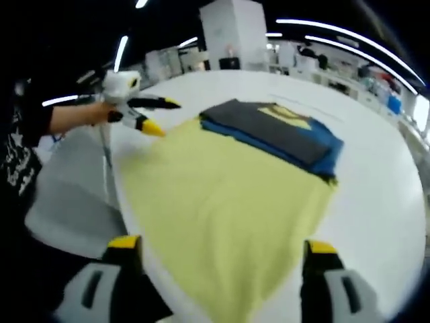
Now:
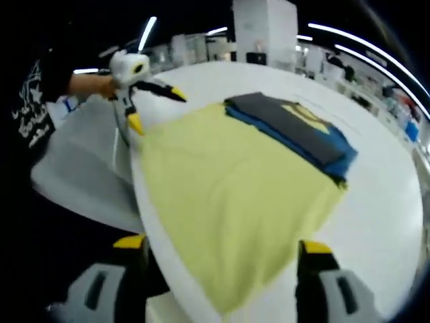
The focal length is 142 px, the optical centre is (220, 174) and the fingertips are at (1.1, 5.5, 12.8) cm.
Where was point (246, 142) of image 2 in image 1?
[225, 156]
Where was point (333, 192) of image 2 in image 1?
[323, 190]
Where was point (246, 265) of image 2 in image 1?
[243, 281]
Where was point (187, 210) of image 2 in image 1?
[175, 236]
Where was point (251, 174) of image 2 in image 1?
[234, 190]
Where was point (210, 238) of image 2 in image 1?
[202, 261]
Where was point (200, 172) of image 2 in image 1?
[183, 195]
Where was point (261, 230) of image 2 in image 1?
[252, 244]
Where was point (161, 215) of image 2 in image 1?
[152, 244]
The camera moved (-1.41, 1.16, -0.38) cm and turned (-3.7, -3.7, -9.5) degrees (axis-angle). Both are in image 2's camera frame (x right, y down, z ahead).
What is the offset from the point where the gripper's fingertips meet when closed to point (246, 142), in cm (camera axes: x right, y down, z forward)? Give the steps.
Same point in image 1: (225, 156)
Lens distortion: small
Without the rotation = (225, 156) rotated by (3.7, 3.7, 9.5) degrees = (238, 148)
Disparity in x = 238 − 246 = -8 px, too small to triangulate
Depth ≈ 24.0 cm
Right of the camera = (x − centre x) × depth ÷ focal length = (246 − 220) × 24.0 ÷ 142 = 4.4 cm
Down from the camera = (y − centre y) × depth ÷ focal length = (142 − 174) × 24.0 ÷ 142 = -5.4 cm
From the fingertips = (right, down, depth) − fingertips = (4.4, -5.4, 24.0) − (1.1, 5.5, 12.8) = (3.3, -10.9, 11.2) cm
Is that point where the fingertips would close? no
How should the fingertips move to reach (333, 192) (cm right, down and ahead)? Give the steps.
Same point in image 1: (323, 190)
Lens distortion: too large to triangulate
Depth ≈ 16.2 cm
Right of the camera ≈ 17.0 cm
Down from the camera ≈ 2.7 cm
From the fingertips = (right, down, depth) − fingertips = (17.0, 2.7, 16.2) − (1.1, 5.5, 12.8) = (15.9, -2.8, 3.4) cm
Is that point where the fingertips would close? no
